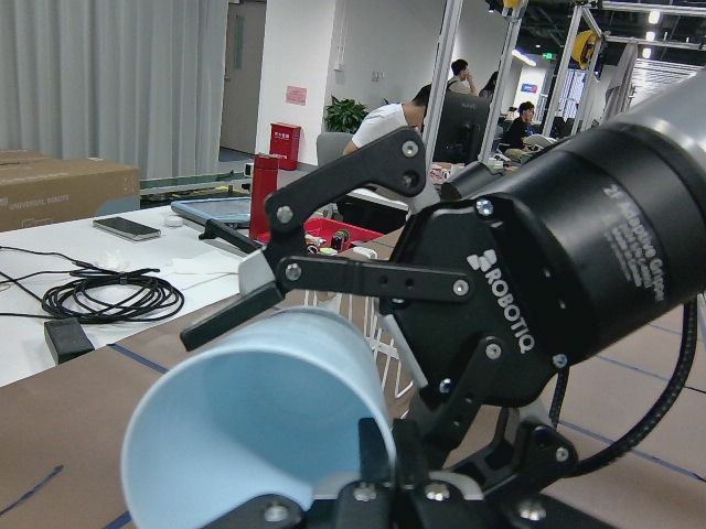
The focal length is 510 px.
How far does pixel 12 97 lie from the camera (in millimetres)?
3170

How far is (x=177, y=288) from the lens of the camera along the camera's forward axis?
3.331 ft

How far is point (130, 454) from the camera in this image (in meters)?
0.16

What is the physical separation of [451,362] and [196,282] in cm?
94.4

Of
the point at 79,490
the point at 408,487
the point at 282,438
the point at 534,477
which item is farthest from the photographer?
the point at 79,490

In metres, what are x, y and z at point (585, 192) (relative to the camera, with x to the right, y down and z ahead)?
(0.074, -0.024, 0.165)

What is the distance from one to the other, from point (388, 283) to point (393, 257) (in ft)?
0.06

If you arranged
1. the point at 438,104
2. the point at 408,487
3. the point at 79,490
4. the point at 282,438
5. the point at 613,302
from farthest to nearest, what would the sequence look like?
1. the point at 438,104
2. the point at 79,490
3. the point at 282,438
4. the point at 613,302
5. the point at 408,487

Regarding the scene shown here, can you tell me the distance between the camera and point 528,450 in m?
0.19

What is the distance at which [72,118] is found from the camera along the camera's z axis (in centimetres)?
350.6

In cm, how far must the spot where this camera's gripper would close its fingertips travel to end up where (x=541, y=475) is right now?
6.4

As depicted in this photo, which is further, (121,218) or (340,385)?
(121,218)

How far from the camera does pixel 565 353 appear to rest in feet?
0.59

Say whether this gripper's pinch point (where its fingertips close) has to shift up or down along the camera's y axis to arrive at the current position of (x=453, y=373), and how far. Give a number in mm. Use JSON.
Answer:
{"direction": "up", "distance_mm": 20}

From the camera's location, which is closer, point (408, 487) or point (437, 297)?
point (408, 487)

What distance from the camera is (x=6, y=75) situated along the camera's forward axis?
3097 mm

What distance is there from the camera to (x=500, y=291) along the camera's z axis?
0.585ft

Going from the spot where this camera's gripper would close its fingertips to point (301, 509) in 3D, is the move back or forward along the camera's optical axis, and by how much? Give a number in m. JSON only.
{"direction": "back", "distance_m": 0.049}

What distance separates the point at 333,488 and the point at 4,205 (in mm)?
2884

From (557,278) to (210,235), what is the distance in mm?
1232

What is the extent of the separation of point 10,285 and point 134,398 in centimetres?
53.6

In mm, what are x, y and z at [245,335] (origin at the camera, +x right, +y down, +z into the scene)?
(-35, 22, 165)

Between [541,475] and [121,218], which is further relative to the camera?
[121,218]

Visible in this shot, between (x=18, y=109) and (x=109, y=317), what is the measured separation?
10.237 feet

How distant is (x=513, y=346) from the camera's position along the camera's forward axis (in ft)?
0.59

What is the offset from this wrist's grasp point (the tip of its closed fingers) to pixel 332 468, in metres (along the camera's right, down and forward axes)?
(-0.021, 0.020, 0.035)

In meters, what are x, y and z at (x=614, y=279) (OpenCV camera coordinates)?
(0.082, 0.004, 0.161)
